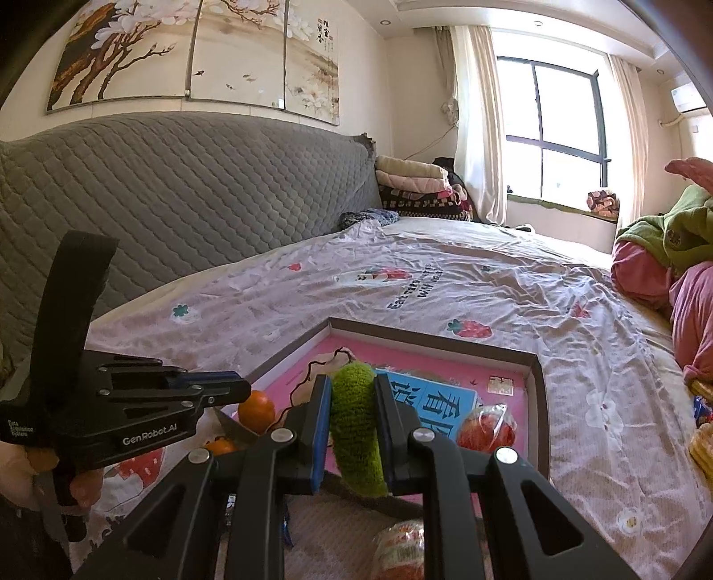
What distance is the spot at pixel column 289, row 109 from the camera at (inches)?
Somewhere near 46.8 inches.
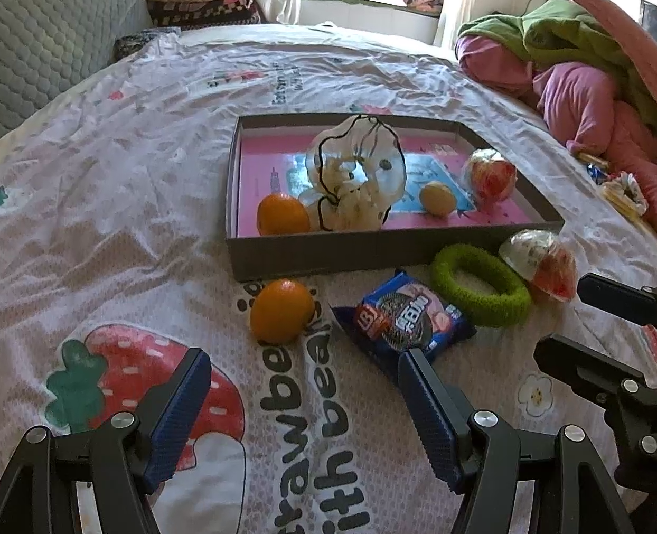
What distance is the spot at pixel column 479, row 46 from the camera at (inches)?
Somewhere near 31.1 inches.
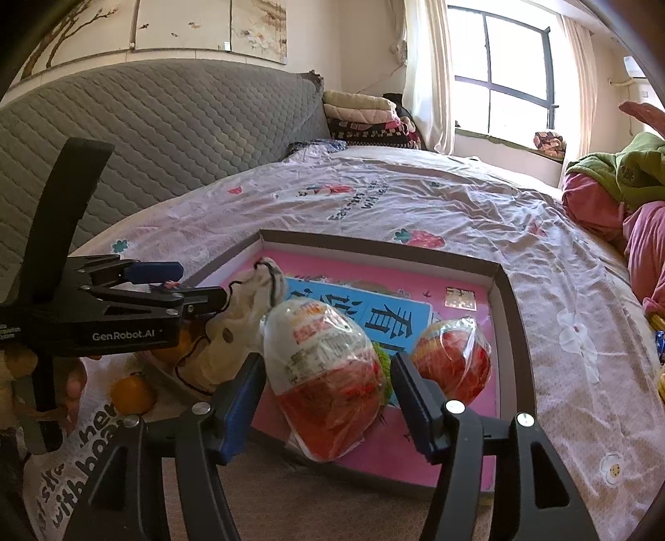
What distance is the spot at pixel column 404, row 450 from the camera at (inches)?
Somewhere near 4.8 inches.
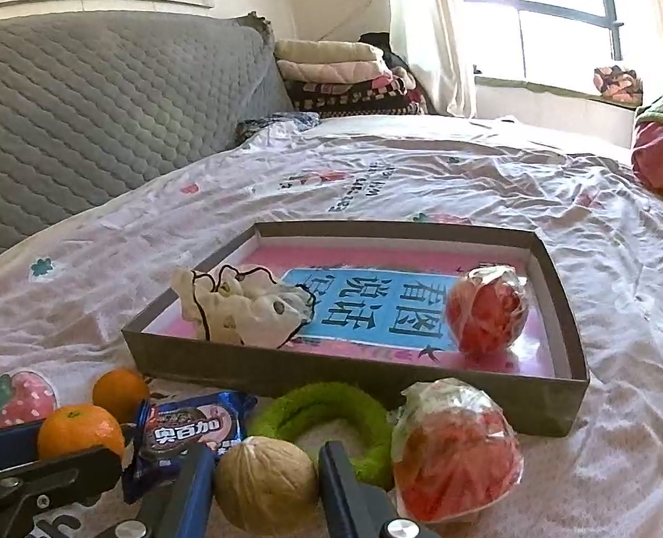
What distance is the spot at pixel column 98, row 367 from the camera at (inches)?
Somewhere near 10.7 inches.
